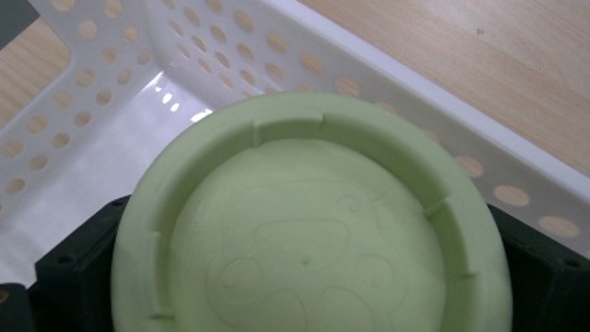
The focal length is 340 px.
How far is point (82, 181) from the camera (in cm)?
16.3
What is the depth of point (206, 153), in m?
0.07
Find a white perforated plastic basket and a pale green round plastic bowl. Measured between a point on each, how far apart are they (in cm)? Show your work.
White perforated plastic basket: pixel (179, 57), depth ≈ 17.1 cm
Pale green round plastic bowl: pixel (309, 250), depth ≈ 7.2 cm
Gap in the image plane ≈ 9.5 cm
Depth gap = 17.1 - 7.2 = 9.9 cm
Total distance = √(gap in the image plane² + depth gap²) = √(9.5² + 9.9²) = 13.7 cm
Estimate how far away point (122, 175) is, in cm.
16.4
